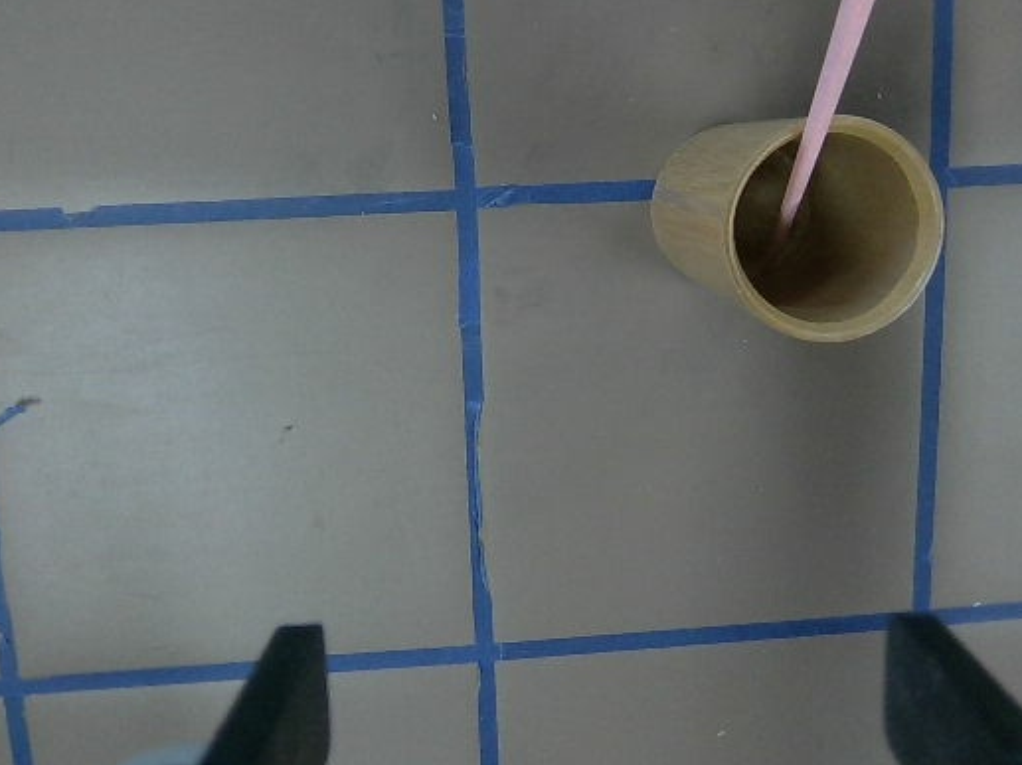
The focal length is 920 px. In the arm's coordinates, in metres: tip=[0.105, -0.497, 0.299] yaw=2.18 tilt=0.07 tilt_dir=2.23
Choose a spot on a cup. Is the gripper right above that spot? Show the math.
Cup: at (854, 265)
Where the gripper would land: (516, 357)
Error right in the image: about 0.140 m
Error up in the image: about 0.046 m
Image right, in the arm's axes = (cos(yaw), sin(yaw)) = (cos(2.18), sin(2.18)) = (-0.572, 0.820)
Image up, in the arm's axes = (-sin(yaw), cos(yaw)) = (-0.820, -0.572)
Move = error right * image right + error up * image up = 0.140 * (-0.572, 0.820) + 0.046 * (-0.820, -0.572) = (-0.118, 0.088) m
New position = tip + move = (0.105, -0.497) + (-0.118, 0.088) = (-0.013, -0.409) m
Distance to move = sqrt((-0.118)^2 + 0.088^2) = 0.147 m
Lined up (within 0.02 m)? 0.147 >= 0.02, so no
